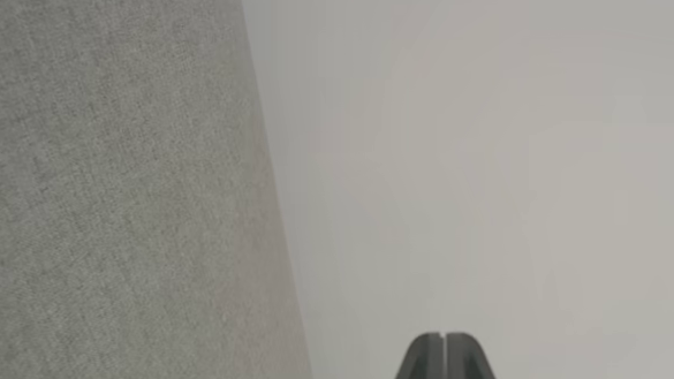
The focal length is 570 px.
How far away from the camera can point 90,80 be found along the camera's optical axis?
0.214 meters

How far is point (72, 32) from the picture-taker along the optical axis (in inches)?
8.18

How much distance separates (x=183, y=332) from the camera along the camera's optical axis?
25.2 centimetres

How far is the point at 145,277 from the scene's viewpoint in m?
0.233

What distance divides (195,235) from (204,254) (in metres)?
0.011

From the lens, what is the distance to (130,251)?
22.5cm

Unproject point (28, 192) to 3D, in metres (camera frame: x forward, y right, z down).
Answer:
(0.186, -0.089, 0.002)

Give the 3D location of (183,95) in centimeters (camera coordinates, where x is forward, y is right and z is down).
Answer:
(27.0, -6.5, -4.0)

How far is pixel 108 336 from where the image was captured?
0.211m

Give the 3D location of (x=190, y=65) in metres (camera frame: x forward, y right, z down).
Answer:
(0.277, -0.063, -0.054)

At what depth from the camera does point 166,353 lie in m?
0.240

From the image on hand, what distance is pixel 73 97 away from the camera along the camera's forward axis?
0.207 meters

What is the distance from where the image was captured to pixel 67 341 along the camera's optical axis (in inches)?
7.67
